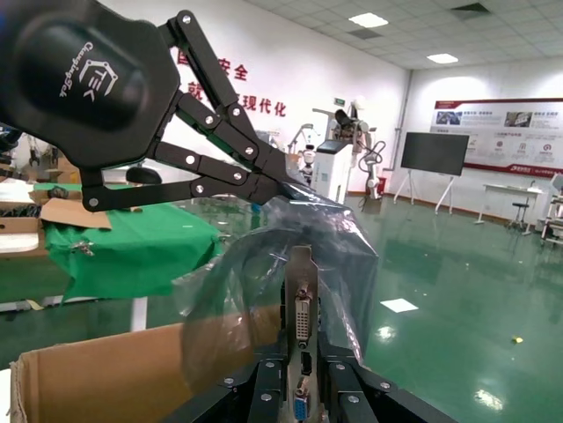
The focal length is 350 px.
camera-to-point <40, 359> distance (metres) = 0.34
point <511, 356> camera distance (metres) = 2.18
d(point <288, 48>, point <40, 359>) (metres) = 7.46
point <288, 48> depth (metres) = 6.92
point <285, 69> camera distance (metres) = 6.99
